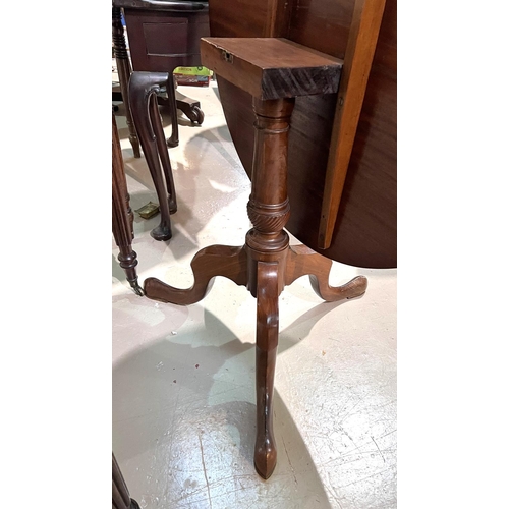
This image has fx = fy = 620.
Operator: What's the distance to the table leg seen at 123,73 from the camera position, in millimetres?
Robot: 2271 mm
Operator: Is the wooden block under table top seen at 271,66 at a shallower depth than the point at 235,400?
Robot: Yes
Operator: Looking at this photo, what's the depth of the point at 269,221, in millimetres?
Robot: 1423 mm
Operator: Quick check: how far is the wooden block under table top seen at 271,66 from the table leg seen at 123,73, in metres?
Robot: 1.279 m
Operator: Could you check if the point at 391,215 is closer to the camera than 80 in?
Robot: Yes
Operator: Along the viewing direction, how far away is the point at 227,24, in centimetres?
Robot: 152.5 cm
